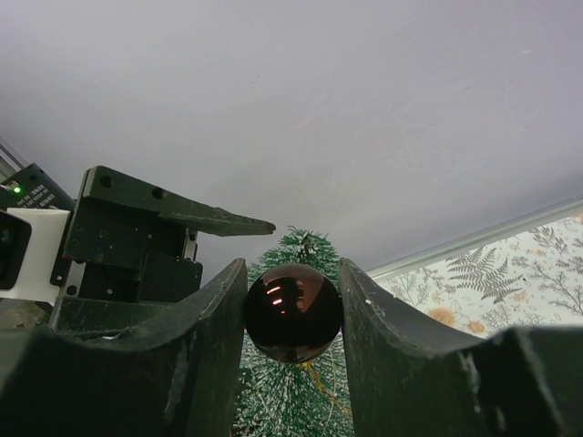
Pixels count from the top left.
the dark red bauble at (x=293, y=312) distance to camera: 12.2 cm
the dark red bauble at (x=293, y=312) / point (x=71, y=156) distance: 65.4 cm
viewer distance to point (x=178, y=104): 57.1 cm
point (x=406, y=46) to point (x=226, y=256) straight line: 50.9 cm
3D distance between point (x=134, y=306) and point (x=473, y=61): 57.2 cm
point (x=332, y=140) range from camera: 60.9 cm
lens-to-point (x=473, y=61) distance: 53.7 cm
